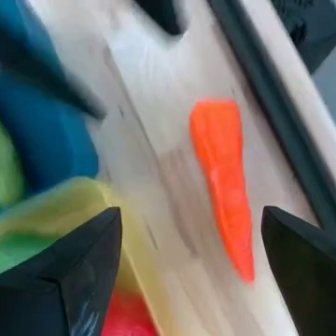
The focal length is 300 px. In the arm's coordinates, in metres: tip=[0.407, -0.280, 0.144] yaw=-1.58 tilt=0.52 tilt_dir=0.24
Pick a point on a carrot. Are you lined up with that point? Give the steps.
Carrot: pixel (225, 205)
Spot straight below the gripper: (199, 216)
Offset right in the image ≈ 0.021 m
Offset up in the image ≈ 0.008 m
Image right, in the arm's axes = (cos(yaw), sin(yaw)) = (cos(-1.58), sin(-1.58)) = (-0.009, -1.000)
Image up, in the arm's axes = (-sin(yaw), cos(yaw)) = (1.000, -0.009)
Move = offset right × image right + offset up × image up = 0.021 × (-0.009, -1.000) + 0.008 × (1.000, -0.009) = (0.008, -0.021) m
Goal = tip + move = (0.407, -0.280) + (0.008, -0.021) = (0.415, -0.301) m
Distance to move = √(0.008² + (-0.021)²) = 0.022 m
Lined up (within 0.02 m)? 0.022 ≥ 0.02, so no
